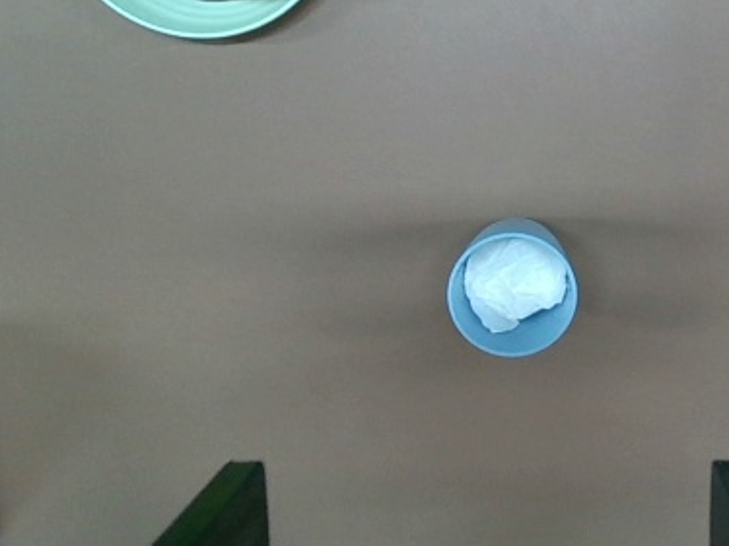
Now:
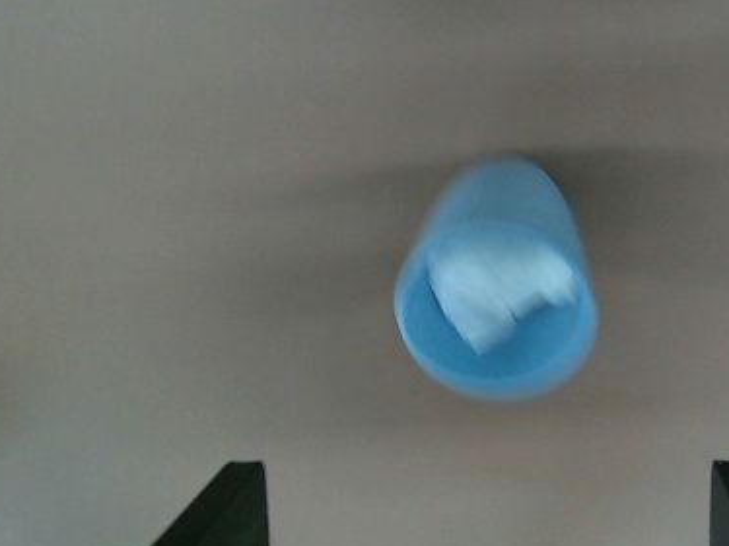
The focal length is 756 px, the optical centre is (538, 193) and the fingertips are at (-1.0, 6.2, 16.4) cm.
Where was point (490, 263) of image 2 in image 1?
[509, 262]
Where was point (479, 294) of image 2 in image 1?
[499, 285]
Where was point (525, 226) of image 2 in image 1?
[535, 243]
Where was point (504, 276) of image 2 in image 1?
[517, 273]
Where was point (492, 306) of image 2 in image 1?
[505, 300]
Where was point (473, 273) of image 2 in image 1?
[497, 268]
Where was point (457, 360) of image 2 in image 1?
[479, 329]
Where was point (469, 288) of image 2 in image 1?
[491, 285]
